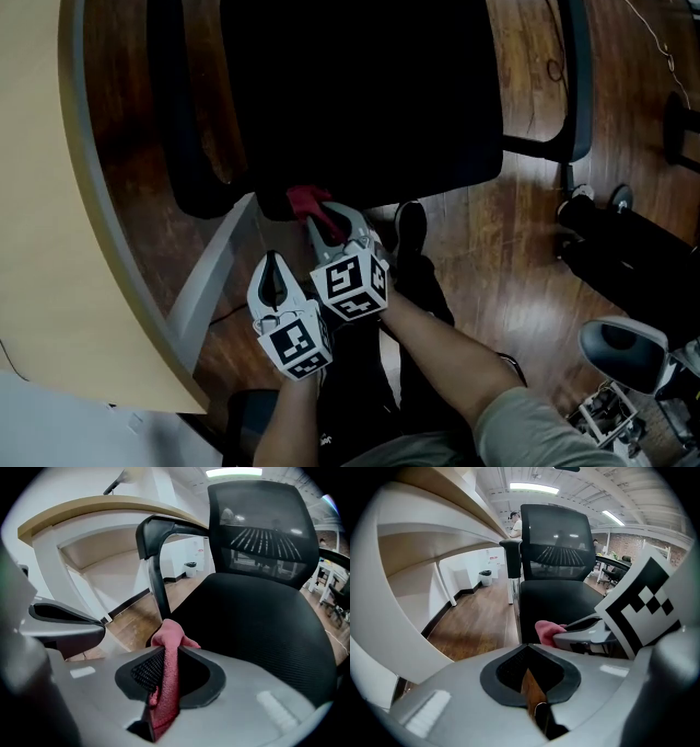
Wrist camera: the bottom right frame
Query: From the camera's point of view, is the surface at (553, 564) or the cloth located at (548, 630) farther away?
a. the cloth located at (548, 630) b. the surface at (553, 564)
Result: b. the surface at (553, 564)
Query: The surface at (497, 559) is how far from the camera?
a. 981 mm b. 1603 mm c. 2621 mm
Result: c. 2621 mm
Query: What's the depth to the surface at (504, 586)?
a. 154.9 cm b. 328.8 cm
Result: a. 154.9 cm
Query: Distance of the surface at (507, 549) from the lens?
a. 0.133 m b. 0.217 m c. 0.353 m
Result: a. 0.133 m
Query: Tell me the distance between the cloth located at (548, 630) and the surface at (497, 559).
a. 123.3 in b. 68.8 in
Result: a. 123.3 in
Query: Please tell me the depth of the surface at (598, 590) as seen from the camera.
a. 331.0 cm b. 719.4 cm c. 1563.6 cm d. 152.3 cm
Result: d. 152.3 cm
